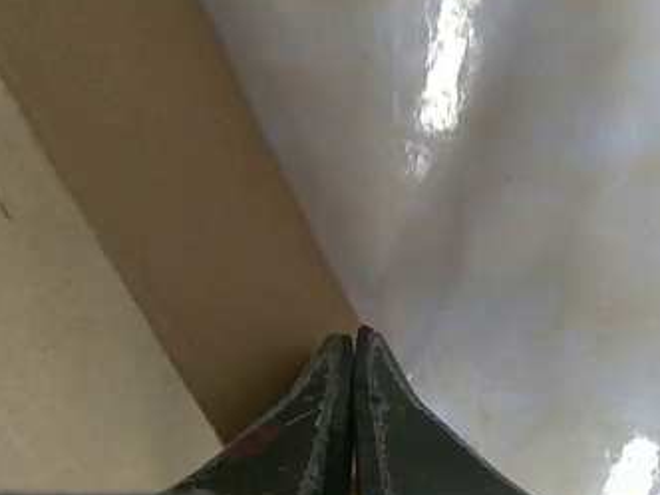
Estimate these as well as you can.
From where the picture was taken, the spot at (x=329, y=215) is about 16 centimeters away.
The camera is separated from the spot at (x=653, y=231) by 14 centimeters.
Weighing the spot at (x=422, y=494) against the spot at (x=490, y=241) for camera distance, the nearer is the spot at (x=422, y=494).
